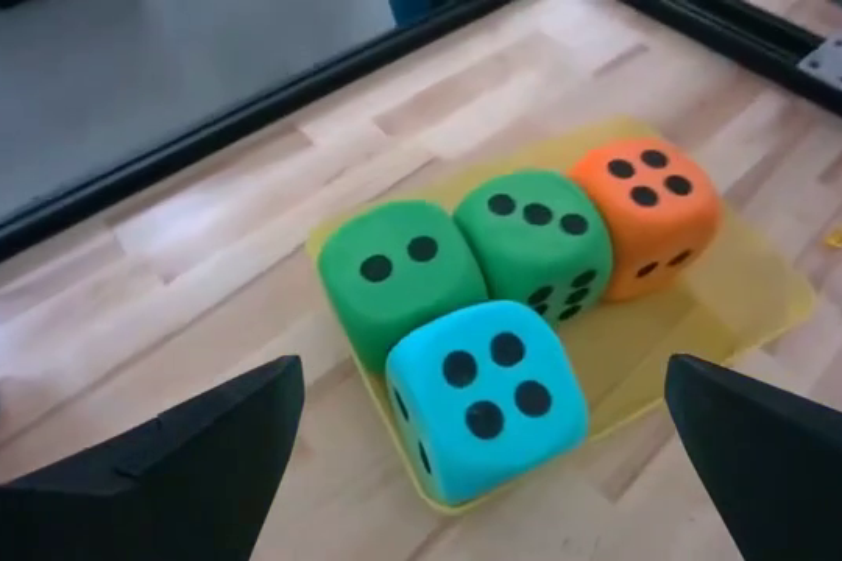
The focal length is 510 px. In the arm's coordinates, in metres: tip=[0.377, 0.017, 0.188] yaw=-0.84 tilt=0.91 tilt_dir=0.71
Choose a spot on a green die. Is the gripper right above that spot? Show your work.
Green die: at (529, 223)
Where the gripper would land: (459, 483)
Offset right in the image ≈ 0.042 m
Offset up in the image ≈ 0.141 m
Image right, in the arm's axes = (cos(yaw), sin(yaw)) = (cos(-0.84), sin(-0.84)) = (0.667, -0.745)
Image up, in the arm's axes = (-sin(yaw), cos(yaw)) = (0.745, 0.667)
Move = offset right × image right + offset up × image up = 0.042 × (0.667, -0.745) + 0.141 × (0.745, 0.667) = (0.133, 0.063) m
Target = tip + move = (0.377, 0.017) + (0.133, 0.063) = (0.510, 0.080) m
Distance to move = √(0.133² + 0.063²) = 0.147 m
Lined up (within 0.02 m)? 0.147 ≥ 0.02, so no
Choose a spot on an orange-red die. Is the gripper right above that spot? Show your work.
Orange-red die: at (650, 192)
Where the gripper would land: (459, 483)
Offset right in the image ≈ 0.118 m
Offset up in the image ≈ 0.166 m
Image right, in the arm's axes = (cos(yaw), sin(yaw)) = (cos(-0.84), sin(-0.84)) = (0.667, -0.745)
Image up, in the arm's axes = (-sin(yaw), cos(yaw)) = (0.745, 0.667)
Move = offset right × image right + offset up × image up = 0.118 × (0.667, -0.745) + 0.166 × (0.745, 0.667) = (0.202, 0.023) m
Target = tip + move = (0.377, 0.017) + (0.202, 0.023) = (0.579, 0.040) m
Distance to move = √(0.202² + 0.023²) = 0.203 m
Lined up (within 0.02 m)? 0.203 ≥ 0.02, so no
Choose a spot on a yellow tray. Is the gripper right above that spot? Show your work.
Yellow tray: at (741, 296)
Where the gripper would land: (459, 483)
Offset right in the image ≈ 0.210 m
Offset up in the image ≈ 0.142 m
Image right, in the arm's axes = (cos(yaw), sin(yaw)) = (cos(-0.84), sin(-0.84)) = (0.667, -0.745)
Image up, in the arm's axes = (-sin(yaw), cos(yaw)) = (0.745, 0.667)
Move = offset right × image right + offset up × image up = 0.210 × (0.667, -0.745) + 0.142 × (0.745, 0.667) = (0.246, -0.062) m
Target = tip + move = (0.377, 0.017) + (0.246, -0.062) = (0.623, -0.045) m
Distance to move = √(0.246² + (-0.062)²) = 0.254 m
Lined up (within 0.02 m)? 0.254 ≥ 0.02, so no
